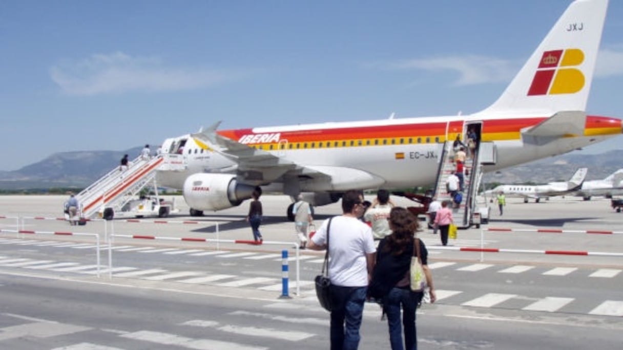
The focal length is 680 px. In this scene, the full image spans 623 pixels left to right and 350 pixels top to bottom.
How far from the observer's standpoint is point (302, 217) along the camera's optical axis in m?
18.2

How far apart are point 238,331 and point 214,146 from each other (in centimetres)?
2169

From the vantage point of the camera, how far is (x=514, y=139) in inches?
1002

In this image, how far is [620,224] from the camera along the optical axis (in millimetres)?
26734

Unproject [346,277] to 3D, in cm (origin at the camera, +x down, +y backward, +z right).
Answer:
(97, -635, 32)

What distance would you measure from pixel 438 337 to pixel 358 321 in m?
2.36

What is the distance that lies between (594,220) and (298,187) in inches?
515

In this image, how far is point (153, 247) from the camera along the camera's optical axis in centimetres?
2048

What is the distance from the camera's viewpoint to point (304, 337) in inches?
325

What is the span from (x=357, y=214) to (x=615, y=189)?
7700cm

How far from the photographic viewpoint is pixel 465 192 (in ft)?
81.9

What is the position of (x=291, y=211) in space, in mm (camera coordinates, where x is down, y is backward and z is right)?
(1575, -29469, -882)

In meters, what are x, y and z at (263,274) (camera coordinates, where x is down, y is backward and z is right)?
(2.09, -14.23, -1.01)

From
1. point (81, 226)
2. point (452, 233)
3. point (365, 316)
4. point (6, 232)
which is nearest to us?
point (365, 316)

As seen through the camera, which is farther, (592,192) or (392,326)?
(592,192)

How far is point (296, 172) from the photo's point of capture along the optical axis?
28828mm

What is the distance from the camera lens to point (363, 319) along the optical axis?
9.52 meters

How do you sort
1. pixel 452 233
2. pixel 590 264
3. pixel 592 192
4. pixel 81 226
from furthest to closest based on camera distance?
pixel 592 192
pixel 81 226
pixel 452 233
pixel 590 264

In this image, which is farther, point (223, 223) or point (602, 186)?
point (602, 186)

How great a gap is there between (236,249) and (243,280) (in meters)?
5.87

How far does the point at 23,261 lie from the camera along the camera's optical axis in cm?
1714

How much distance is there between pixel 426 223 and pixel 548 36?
8.51m

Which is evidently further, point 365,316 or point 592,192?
point 592,192
